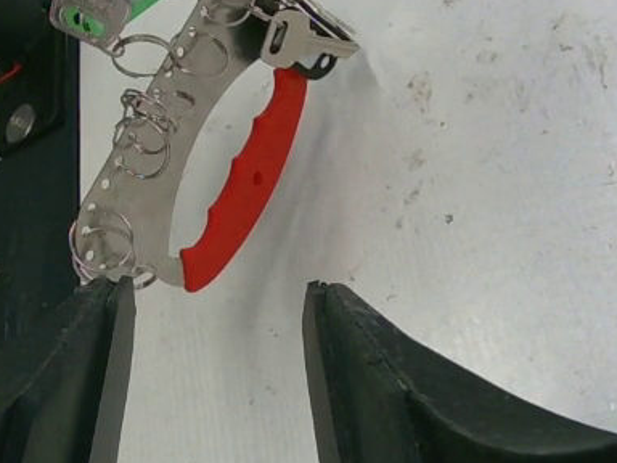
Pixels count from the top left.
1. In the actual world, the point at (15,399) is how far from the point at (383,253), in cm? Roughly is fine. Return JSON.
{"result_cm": 25}
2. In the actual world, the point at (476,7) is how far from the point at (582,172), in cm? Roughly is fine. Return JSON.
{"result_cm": 10}
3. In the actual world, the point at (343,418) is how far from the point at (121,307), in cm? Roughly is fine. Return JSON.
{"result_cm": 5}
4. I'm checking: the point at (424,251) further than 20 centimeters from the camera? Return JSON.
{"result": true}
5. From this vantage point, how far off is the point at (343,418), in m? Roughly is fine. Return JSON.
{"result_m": 0.11}
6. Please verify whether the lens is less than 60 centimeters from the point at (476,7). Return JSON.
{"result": true}
